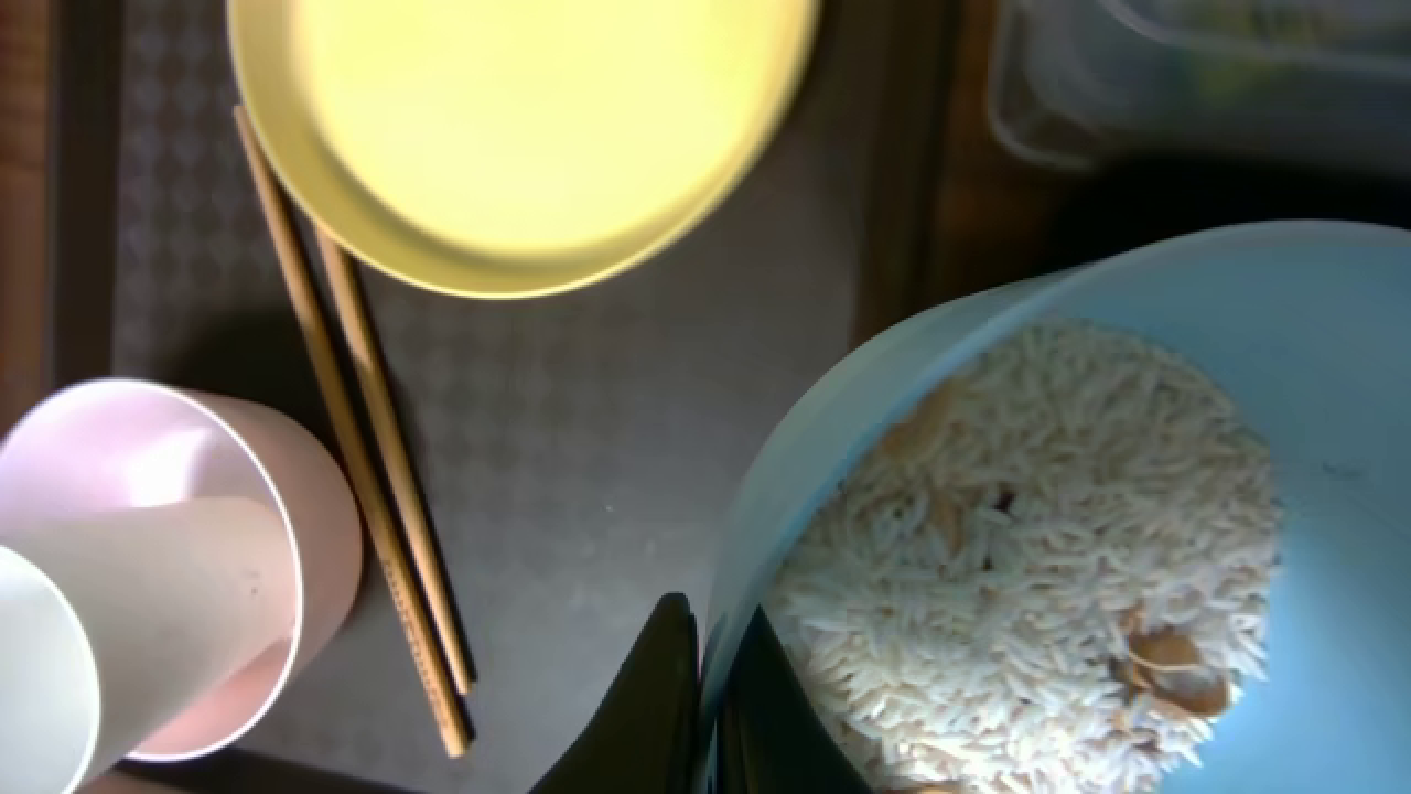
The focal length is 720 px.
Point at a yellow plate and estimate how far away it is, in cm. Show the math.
Position in the image: (508, 140)
Opposite edges: (265, 148), (761, 148)
Span in pixels = 761 - 265 = 496 px
Physical span ≈ 16.0 cm
Distance = focal length * physical span / span in pixels = 720 * 16.0 / 496 = 23.2 cm
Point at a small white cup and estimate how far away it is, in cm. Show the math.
Position in the image: (148, 596)
Opposite edges: (122, 510), (154, 728)
Span in pixels = sqrt((154 - 122)^2 + (728 - 510)^2) = 220 px
Physical span ≈ 6.3 cm
Distance = focal length * physical span / span in pixels = 720 * 6.3 / 220 = 20.6 cm
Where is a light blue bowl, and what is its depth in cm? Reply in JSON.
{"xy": [1310, 349], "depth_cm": 9.5}
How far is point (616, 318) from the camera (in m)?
0.231
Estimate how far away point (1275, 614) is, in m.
0.104
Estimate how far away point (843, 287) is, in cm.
21.6
